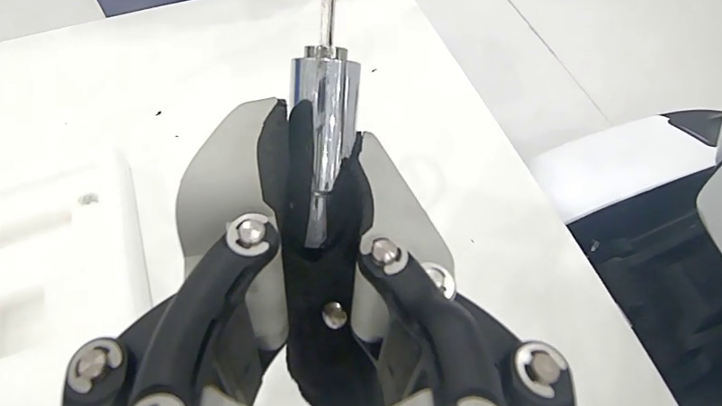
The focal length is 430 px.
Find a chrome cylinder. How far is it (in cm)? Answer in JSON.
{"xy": [324, 77], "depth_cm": 11.4}
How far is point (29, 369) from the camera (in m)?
0.313
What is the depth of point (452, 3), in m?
1.537
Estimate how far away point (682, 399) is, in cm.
55.6
